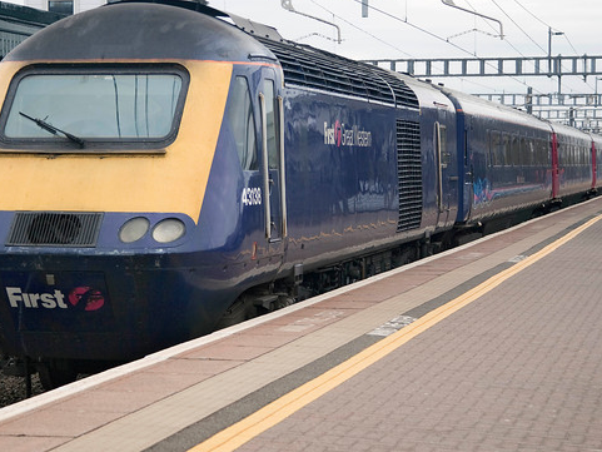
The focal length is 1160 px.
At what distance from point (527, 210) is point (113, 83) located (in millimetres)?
24760

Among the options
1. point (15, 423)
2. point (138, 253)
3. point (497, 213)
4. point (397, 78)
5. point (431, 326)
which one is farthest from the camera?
point (497, 213)

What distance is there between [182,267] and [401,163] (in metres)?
7.78

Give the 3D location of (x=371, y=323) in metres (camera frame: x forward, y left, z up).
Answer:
(10.88, -0.65, -0.90)

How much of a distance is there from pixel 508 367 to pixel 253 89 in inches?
127

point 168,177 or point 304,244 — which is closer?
point 168,177

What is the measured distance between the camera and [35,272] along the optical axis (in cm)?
885

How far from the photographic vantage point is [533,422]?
7.11 meters

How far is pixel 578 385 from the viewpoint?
27.5ft

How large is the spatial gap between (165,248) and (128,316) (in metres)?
0.65

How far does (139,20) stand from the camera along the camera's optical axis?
32.6 ft

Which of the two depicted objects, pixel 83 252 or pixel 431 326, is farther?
pixel 431 326

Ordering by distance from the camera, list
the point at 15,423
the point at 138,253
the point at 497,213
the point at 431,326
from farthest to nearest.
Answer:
the point at 497,213 → the point at 431,326 → the point at 138,253 → the point at 15,423

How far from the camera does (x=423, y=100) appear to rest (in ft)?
60.5

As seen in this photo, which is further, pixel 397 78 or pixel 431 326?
pixel 397 78

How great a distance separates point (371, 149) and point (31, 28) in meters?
8.54

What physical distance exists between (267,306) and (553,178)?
27.1 meters

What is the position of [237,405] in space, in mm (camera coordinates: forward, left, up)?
(7287, 399, -1114)

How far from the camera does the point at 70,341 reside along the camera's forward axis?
914cm

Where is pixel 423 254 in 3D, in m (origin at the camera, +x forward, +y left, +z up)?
(19.83, -2.07, -0.48)

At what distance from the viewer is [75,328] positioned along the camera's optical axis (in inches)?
357

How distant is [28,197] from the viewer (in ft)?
30.0

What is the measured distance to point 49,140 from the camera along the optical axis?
30.9ft
